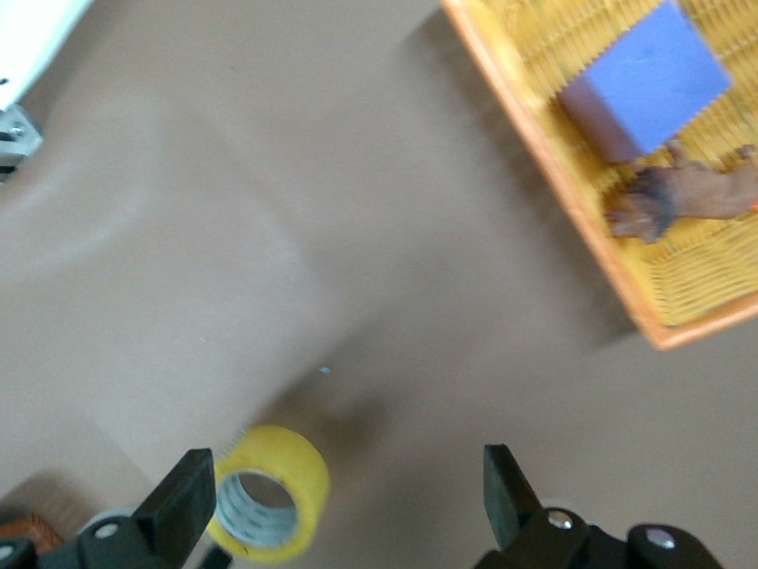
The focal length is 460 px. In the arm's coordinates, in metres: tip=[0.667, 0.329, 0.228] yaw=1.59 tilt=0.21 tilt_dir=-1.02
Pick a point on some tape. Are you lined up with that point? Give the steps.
Tape: at (262, 530)
Spot straight below the gripper: (414, 298)
Offset right in the image ≈ -0.139 m
Offset up in the image ≈ -0.222 m
Image right, in the arm's axes = (cos(yaw), sin(yaw)) = (cos(1.59), sin(1.59)) = (-0.019, 1.000)
Image up, in the arm's axes = (-sin(yaw), cos(yaw)) = (-1.000, -0.019)
Move = offset right × image right + offset up × image up = -0.139 × (-0.019, 1.000) + (-0.222) × (-1.000, -0.019) = (0.225, -0.135) m
Target = tip + move = (0.667, 0.329) + (0.225, -0.135) = (0.892, 0.194) m
Length of the move = √(0.225² + (-0.135)²) = 0.262 m
Lined up (within 0.02 m)? 0.262 ≥ 0.02, so no
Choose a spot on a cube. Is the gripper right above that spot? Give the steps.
Cube: at (659, 76)
Spot straight below the gripper: (414, 298)
Offset right in the image ≈ 0.148 m
Offset up in the image ≈ 0.154 m
Image right, in the arm's axes = (cos(yaw), sin(yaw)) = (cos(1.59), sin(1.59)) = (-0.019, 1.000)
Image up, in the arm's axes = (-sin(yaw), cos(yaw)) = (-1.000, -0.019)
Move = offset right × image right + offset up × image up = 0.148 × (-0.019, 1.000) + 0.154 × (-1.000, -0.019) = (-0.157, 0.145) m
Target = tip + move = (0.667, 0.329) + (-0.157, 0.145) = (0.510, 0.474) m
Length of the move = √((-0.157)² + 0.145²) = 0.214 m
Lined up (within 0.02 m)? 0.214 ≥ 0.02, so no
